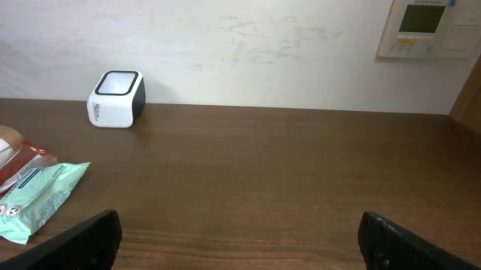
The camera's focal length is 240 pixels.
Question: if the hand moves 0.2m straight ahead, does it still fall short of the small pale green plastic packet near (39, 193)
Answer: no

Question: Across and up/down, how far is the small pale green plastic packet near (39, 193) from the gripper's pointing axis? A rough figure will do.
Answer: left 23cm, then down 11cm

